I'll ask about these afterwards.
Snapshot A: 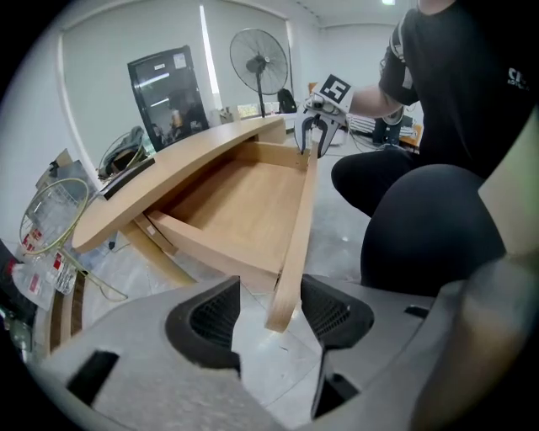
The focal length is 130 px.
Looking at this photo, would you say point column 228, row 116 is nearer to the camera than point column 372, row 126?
yep
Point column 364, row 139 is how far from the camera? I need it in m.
1.80 metres
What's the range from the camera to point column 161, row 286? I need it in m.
0.46 metres
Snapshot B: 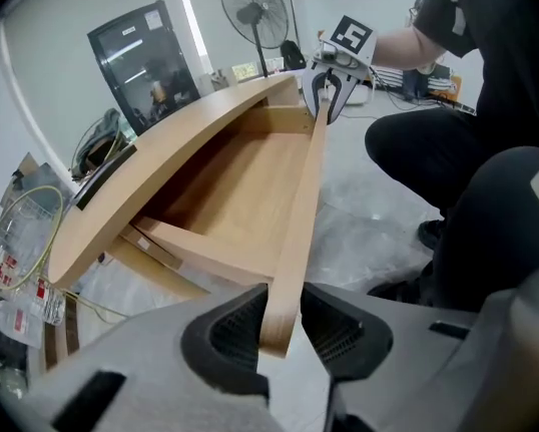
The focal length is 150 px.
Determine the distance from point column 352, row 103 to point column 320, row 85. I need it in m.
1.59 metres
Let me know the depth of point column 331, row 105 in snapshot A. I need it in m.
0.22 metres
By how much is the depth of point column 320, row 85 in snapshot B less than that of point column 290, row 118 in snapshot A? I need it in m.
1.89 metres
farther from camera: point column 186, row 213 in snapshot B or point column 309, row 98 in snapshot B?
point column 309, row 98 in snapshot B
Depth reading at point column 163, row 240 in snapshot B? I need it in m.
0.13 metres
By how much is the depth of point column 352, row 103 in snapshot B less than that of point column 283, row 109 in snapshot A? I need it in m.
0.83 metres
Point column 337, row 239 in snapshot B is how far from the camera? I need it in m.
0.52 metres
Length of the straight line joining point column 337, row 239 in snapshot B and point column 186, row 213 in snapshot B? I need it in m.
0.50 metres
